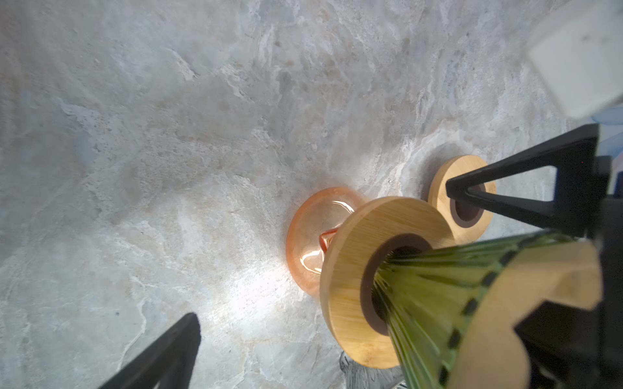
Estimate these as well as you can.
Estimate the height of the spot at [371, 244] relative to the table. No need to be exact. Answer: 100 mm
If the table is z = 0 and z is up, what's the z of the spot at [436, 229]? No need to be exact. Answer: 100 mm
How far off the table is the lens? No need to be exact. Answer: 201 mm
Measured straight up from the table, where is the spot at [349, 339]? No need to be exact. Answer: 101 mm
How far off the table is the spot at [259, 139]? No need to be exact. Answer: 0 mm
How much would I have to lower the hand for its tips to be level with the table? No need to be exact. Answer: 118 mm
